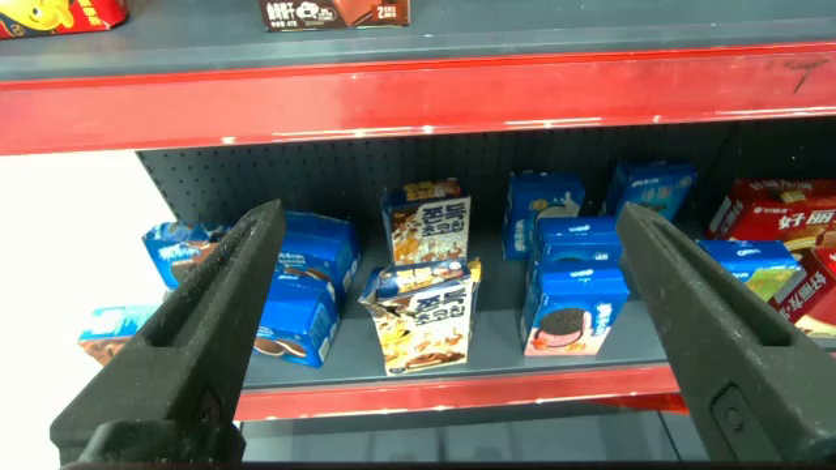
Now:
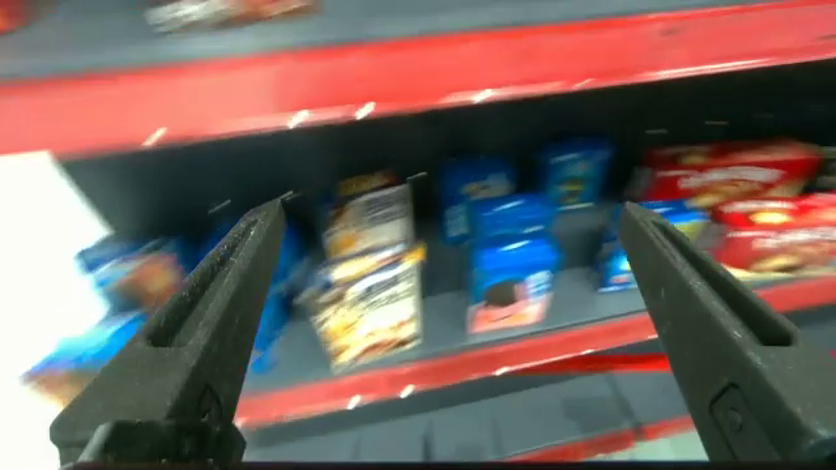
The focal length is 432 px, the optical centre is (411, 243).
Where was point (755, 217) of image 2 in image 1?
out of view
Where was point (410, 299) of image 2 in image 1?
[462, 318]
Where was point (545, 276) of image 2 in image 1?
[608, 309]
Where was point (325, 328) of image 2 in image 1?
[375, 335]
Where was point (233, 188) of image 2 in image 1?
[297, 181]
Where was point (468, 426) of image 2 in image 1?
[503, 445]
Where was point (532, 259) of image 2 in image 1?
[598, 290]
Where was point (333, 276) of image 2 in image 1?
[390, 284]
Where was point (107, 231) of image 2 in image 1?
[178, 211]
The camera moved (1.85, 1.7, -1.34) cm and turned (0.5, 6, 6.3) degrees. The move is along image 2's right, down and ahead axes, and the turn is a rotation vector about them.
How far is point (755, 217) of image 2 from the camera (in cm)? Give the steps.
In image 1: out of view, so can't triangulate
Depth ≈ 55.1 cm
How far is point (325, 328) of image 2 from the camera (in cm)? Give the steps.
In image 1: (375, 335)
Lens distortion: small
With the camera's turn undone = (375, 335) rotated by (-0.5, -6, -6.3) degrees = (340, 346)
Shift in y = 346 - 328 = 18 px
Pixels from centre = 346 - 243 = 103 px
Depth = (focal length · move down - pixels from centre · move ahead) / shift = (432 · 1.7 - 103 · (-1.34)) / 18 = (734.4 - (-138.02)) / 18 = 872.42 / 18 = 48.5 cm
